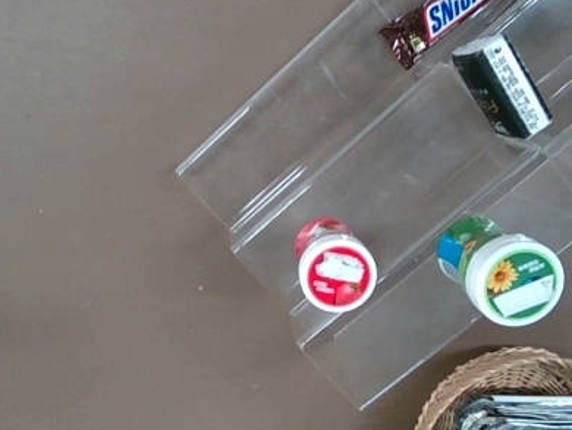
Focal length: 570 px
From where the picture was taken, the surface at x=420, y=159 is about 21.7 in away.
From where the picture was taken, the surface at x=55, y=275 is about 22.0 in away.
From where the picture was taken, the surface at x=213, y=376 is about 23.2 in away.
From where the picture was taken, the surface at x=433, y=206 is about 21.7 in away.
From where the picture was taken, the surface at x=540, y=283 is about 13.3 in away.
